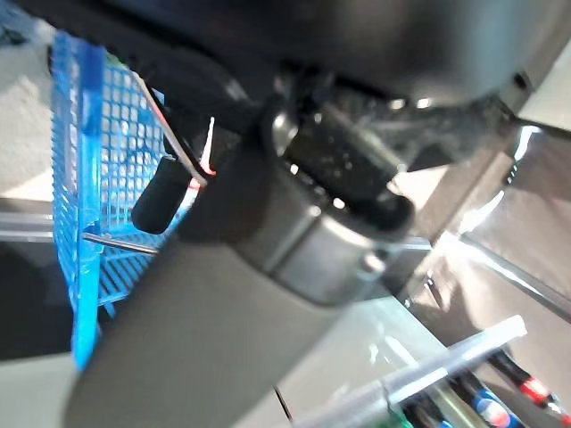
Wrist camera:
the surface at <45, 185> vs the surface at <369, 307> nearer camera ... The surface at <45, 185>
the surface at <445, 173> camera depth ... 119.9 centimetres
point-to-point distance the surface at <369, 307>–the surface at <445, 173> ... 68.6 centimetres
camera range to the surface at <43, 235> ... 45.1 centimetres
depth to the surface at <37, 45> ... 41.8 centimetres
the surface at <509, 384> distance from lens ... 75.0 centimetres
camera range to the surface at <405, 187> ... 119.6 centimetres
